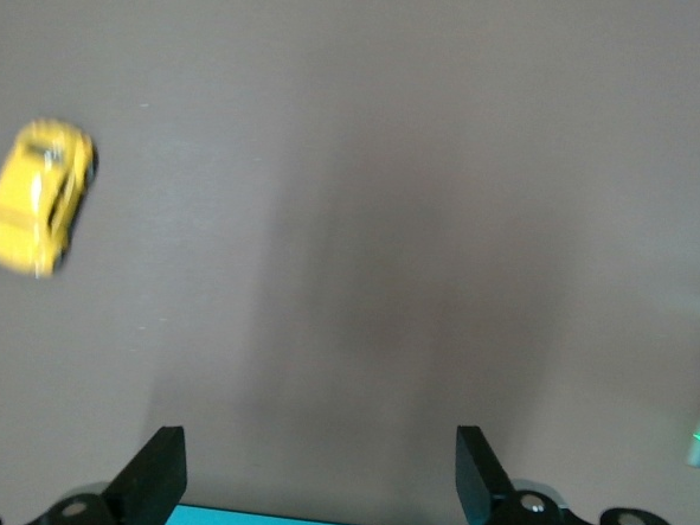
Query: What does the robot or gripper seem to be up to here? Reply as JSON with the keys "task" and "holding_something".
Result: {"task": "unclear, possibly moving over the surface to pick something up or after putting it down", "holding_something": false}
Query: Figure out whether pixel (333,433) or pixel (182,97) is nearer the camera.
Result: Going with pixel (182,97).
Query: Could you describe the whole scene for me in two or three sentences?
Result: A yellow toy car, slightly blurred, sits at the left edge of a plain grey surface, with a soft shadow across the middle. Two black gripper fingers reach in from the bottom, open and empty, with a strip of bright blue between them. A small pale greenish object is just visible at the right edge.
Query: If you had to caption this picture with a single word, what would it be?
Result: Workspace
